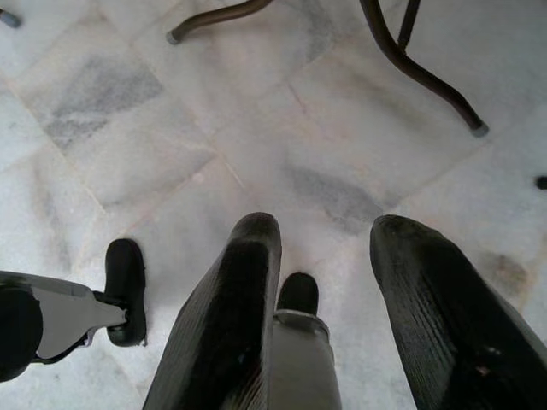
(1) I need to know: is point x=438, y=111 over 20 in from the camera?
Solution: Yep
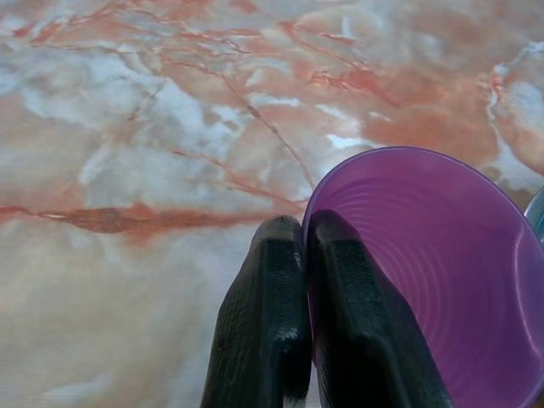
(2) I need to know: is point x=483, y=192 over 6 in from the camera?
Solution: Nope
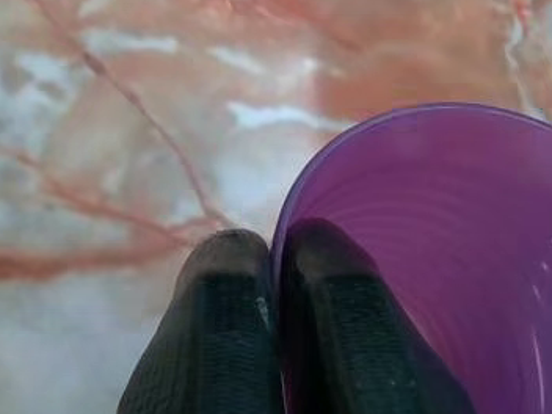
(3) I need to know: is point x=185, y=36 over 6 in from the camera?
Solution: Yep
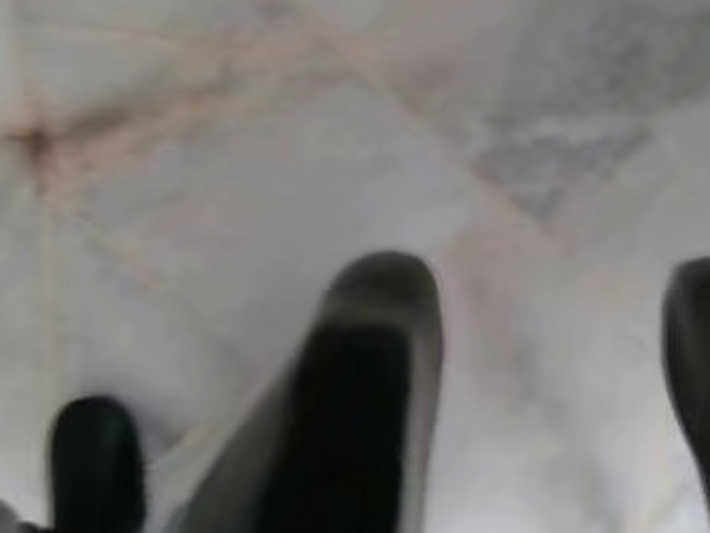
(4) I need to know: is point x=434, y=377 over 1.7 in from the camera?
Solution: Yep
